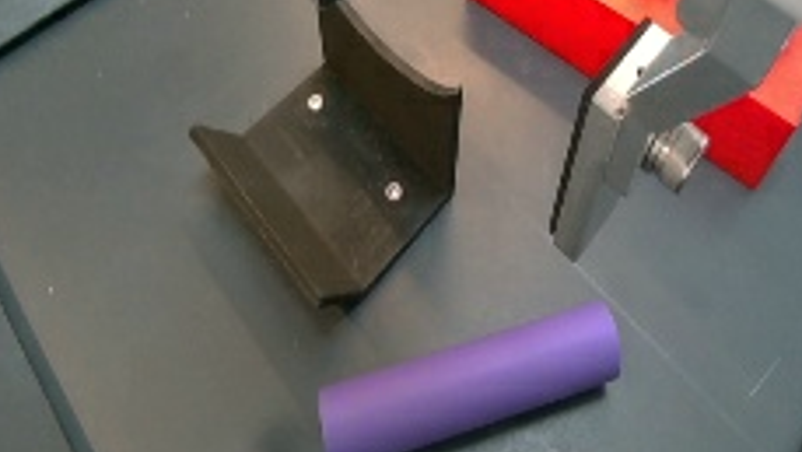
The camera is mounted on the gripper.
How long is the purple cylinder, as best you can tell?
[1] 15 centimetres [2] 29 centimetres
[1] 15 centimetres
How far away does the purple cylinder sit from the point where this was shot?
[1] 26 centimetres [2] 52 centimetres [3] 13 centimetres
[1] 26 centimetres
